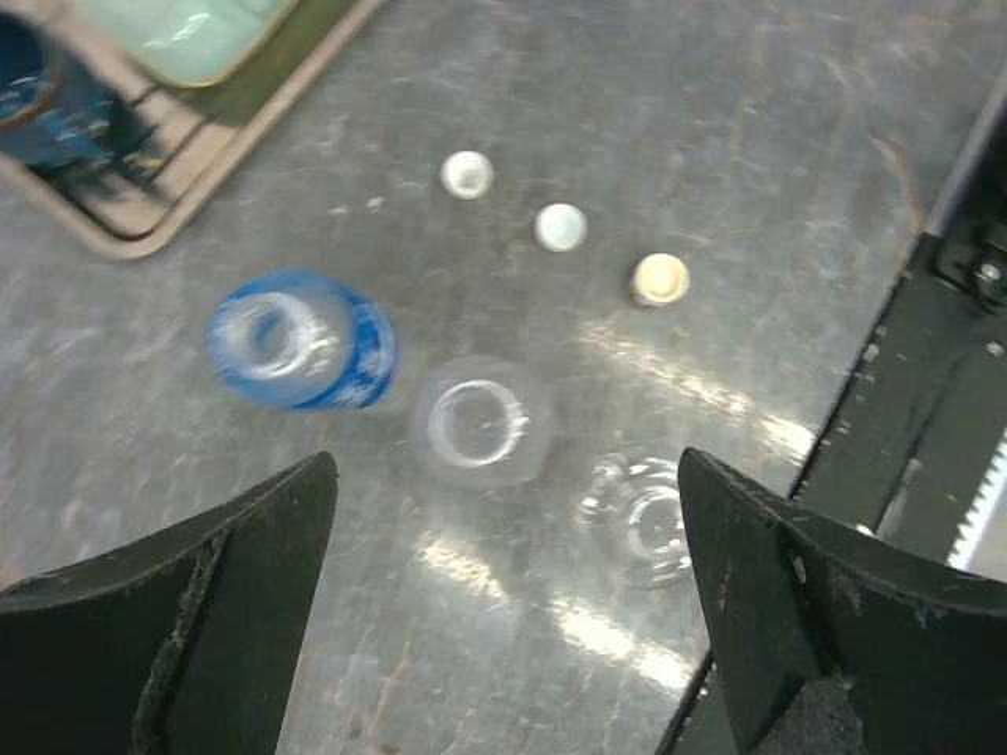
1. If the arm swaps the places of the dark blue cup and the white cap at (663, 274), which way does the dark blue cup travel in the image, right or left?
right
2. If a cloth were dragged sideways across the view toward the left, which would be the final one it met, the white cap at (663, 274) or the dark blue cup?
the dark blue cup
